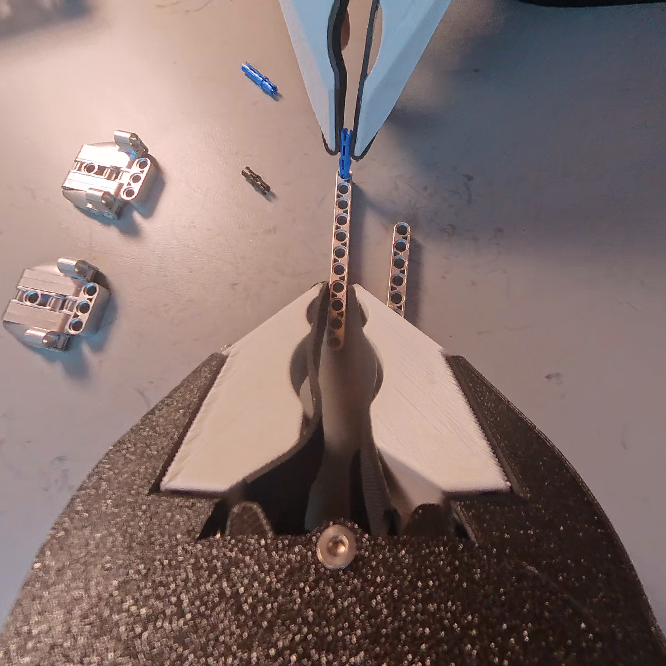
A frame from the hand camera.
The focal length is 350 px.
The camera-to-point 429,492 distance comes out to 6 cm.
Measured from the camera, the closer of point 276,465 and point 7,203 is point 276,465.
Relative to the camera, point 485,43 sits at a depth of 18 cm.
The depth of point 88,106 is 19 cm.
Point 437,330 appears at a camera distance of 15 cm.
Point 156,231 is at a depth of 17 cm.
